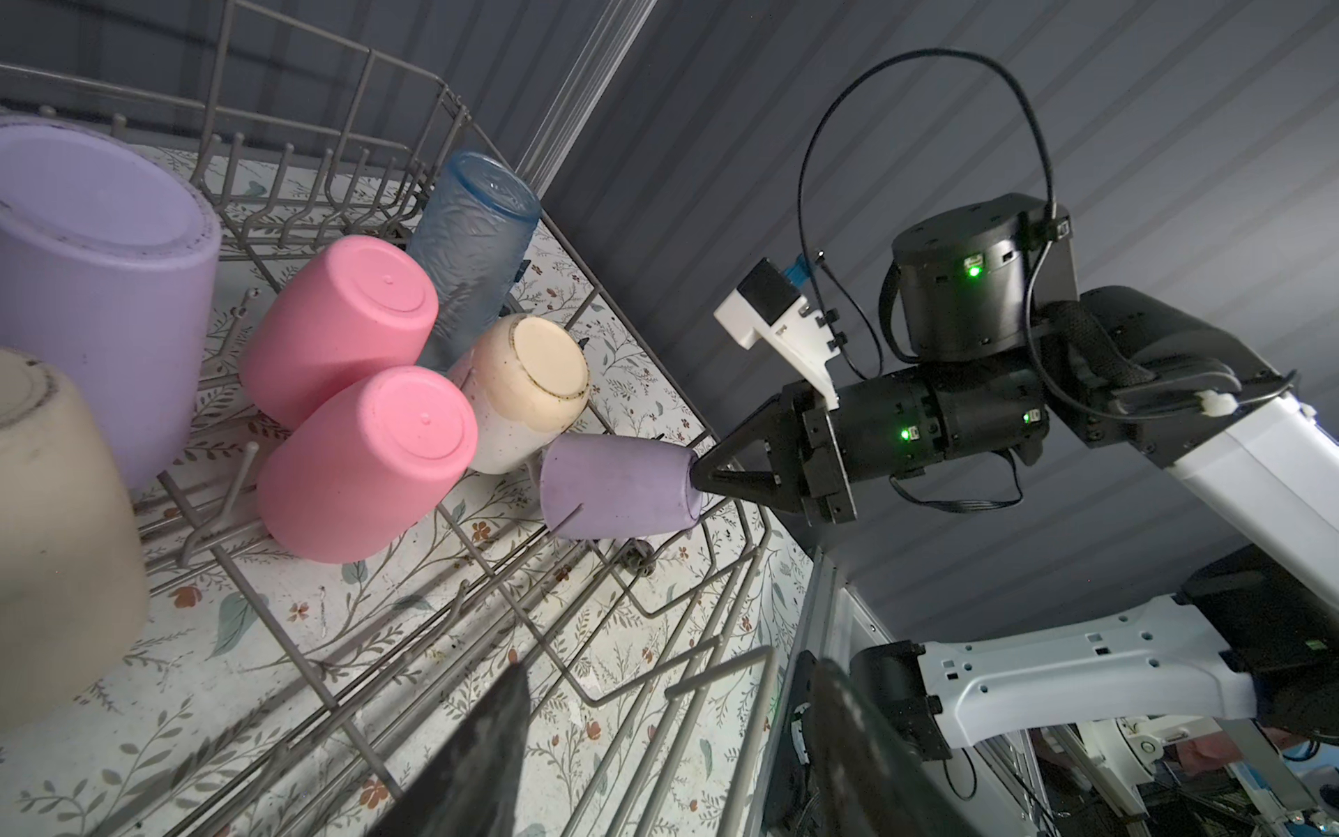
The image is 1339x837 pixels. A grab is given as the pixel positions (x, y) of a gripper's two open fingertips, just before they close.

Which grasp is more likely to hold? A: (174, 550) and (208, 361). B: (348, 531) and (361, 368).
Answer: B

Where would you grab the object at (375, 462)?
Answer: [[295, 412], [478, 476]]

